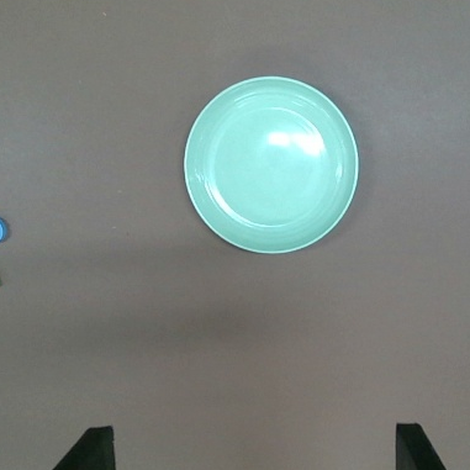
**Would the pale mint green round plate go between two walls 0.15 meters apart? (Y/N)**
N

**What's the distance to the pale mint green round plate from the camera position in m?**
0.558 meters

